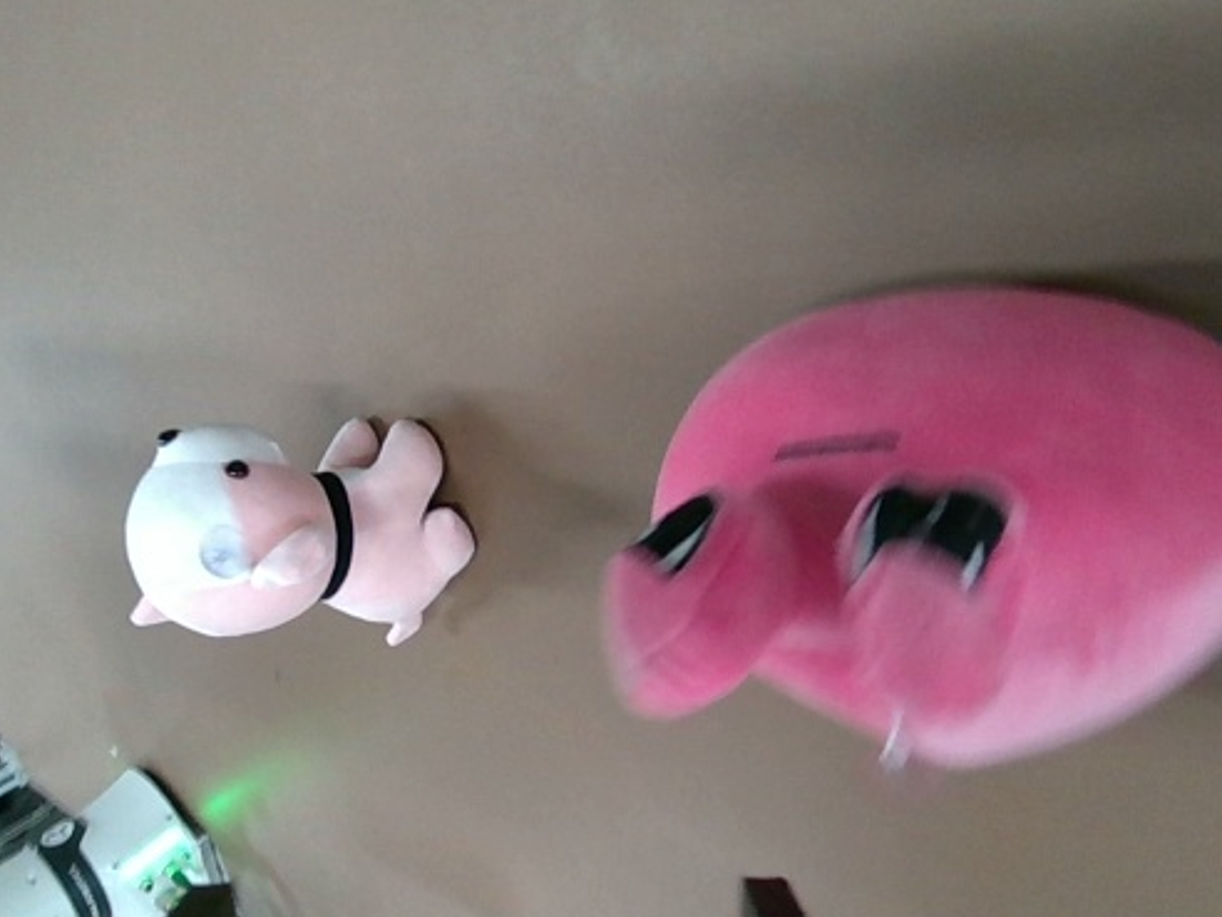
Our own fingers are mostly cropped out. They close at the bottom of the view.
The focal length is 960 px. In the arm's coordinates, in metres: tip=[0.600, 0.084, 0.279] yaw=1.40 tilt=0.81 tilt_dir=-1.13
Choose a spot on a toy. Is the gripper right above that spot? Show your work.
Toy: at (982, 515)
Spot straight below the gripper: (815, 602)
Offset right in the picture ≈ 0.033 m
Offset up in the picture ≈ 0.037 m
Picture right, in the arm's axes = (cos(yaw), sin(yaw)) = (cos(1.40), sin(1.40)) = (0.170, 0.985)
Picture up, in the arm's axes = (-sin(yaw), cos(yaw)) = (-0.985, 0.170)
Move = offset right × picture right + offset up × picture up = 0.033 × (0.170, 0.985) + 0.037 × (-0.985, 0.170) = (-0.031, 0.039) m
New position = tip + move = (0.600, 0.084) + (-0.031, 0.039) = (0.569, 0.123) m
Distance to move = √((-0.031)² + 0.039²) = 0.050 m
Lined up (within 0.02 m)? 0.050 ≥ 0.02, so no
